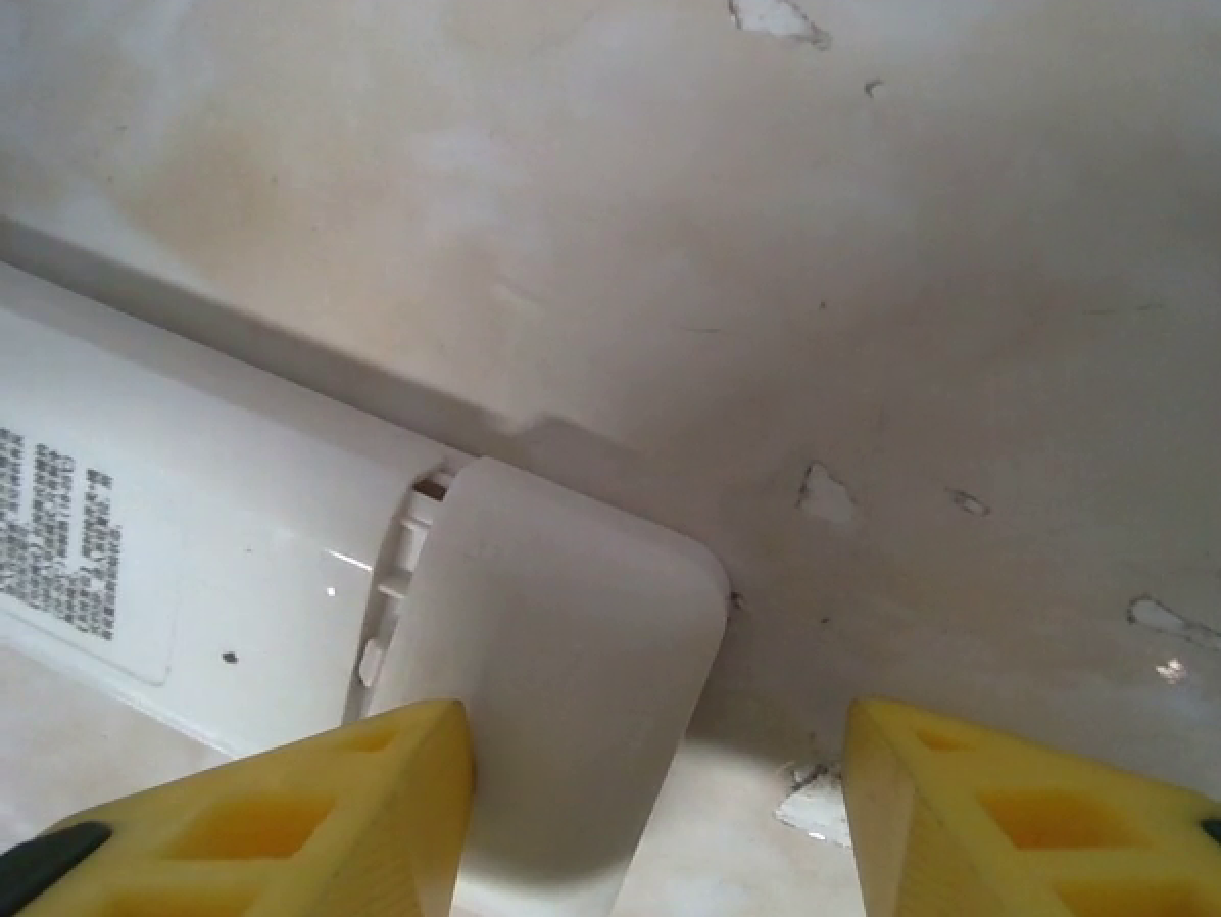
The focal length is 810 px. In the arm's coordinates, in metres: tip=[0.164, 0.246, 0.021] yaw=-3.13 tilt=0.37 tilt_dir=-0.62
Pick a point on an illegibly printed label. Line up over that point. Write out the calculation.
Illegibly printed label: pixel (62, 540)
Where the gripper would land: (659, 739)
Error right in the picture ~ -0.083 m
Error up in the picture ~ 0.018 m
Picture right, in the arm's axes = (cos(yaw), sin(yaw)) = (cos(-3.13), sin(-3.13)) = (-1.000, -0.012)
Picture up, in the arm's axes = (-sin(yaw), cos(yaw)) = (0.012, -1.000)
Move = error right * picture right + error up * picture up = -0.083 * (-1.000, -0.012) + 0.018 * (0.012, -1.000) = (0.083, -0.017) m
New position = tip + move = (0.164, 0.246) + (0.083, -0.017) = (0.247, 0.229) m
Distance to move = sqrt(0.083**2 + (-0.017)**2) = 0.085 m
Already lined up (within 0.02 m)? 0.085 >= 0.02, so no
